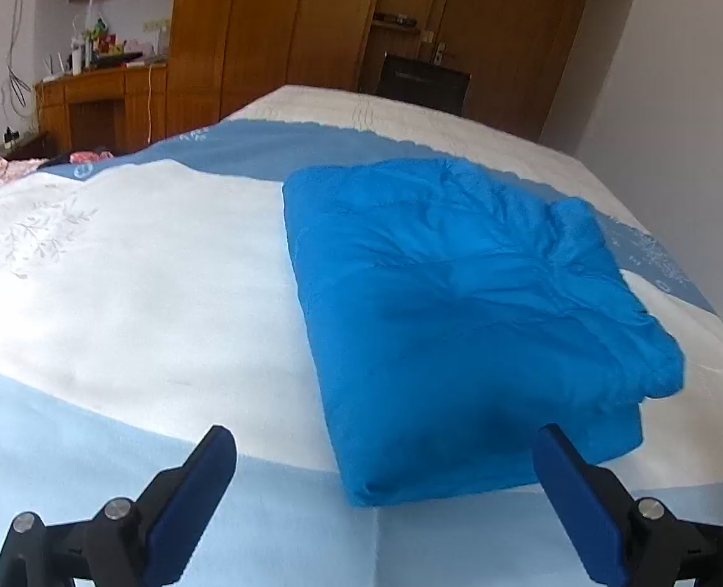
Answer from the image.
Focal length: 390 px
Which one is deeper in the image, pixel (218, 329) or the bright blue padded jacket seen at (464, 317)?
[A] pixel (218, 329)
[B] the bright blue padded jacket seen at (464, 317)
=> A
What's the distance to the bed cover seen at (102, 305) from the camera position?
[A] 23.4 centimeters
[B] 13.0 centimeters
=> A
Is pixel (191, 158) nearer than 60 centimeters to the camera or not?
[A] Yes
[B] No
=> A
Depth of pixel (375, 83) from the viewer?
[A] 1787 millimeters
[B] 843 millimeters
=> A
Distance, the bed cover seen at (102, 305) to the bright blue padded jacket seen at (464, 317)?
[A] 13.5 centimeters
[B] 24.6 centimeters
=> B
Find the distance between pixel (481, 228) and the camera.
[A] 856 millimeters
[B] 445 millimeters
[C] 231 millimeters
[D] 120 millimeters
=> C
